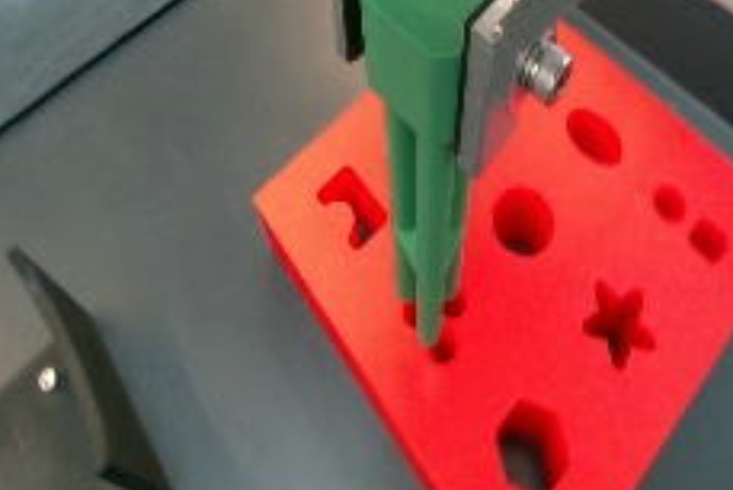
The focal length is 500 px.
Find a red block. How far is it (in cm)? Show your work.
Pixel: (612, 254)
Edge pixels: (387, 422), (658, 102)
Span in the image = √((658 - 387)² + (422 - 102)²) = 419 px
Physical span ≈ 22.8 cm
Depth = focal length × physical span / span in the image = 500 × 22.8 / 419 = 27.2 cm
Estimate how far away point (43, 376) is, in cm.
30.8
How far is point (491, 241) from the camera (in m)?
0.287
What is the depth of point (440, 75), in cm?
11.8
